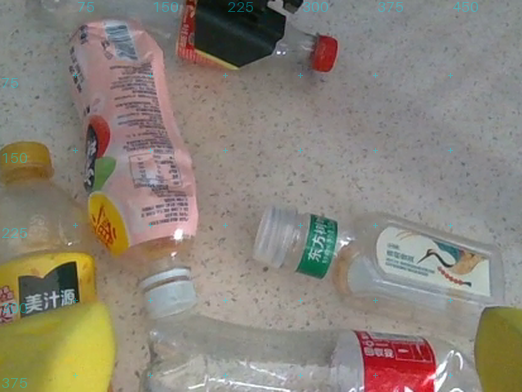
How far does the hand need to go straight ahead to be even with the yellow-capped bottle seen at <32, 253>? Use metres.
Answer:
Looks like 0.135m.
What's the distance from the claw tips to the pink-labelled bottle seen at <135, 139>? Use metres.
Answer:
About 0.231m from the pink-labelled bottle seen at <135, 139>.
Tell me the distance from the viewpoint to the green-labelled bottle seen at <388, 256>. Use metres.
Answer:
The camera is 0.305m from the green-labelled bottle seen at <388, 256>.
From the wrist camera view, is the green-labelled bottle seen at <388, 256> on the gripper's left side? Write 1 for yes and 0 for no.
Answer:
0
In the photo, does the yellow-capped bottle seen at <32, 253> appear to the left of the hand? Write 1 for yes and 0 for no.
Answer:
1
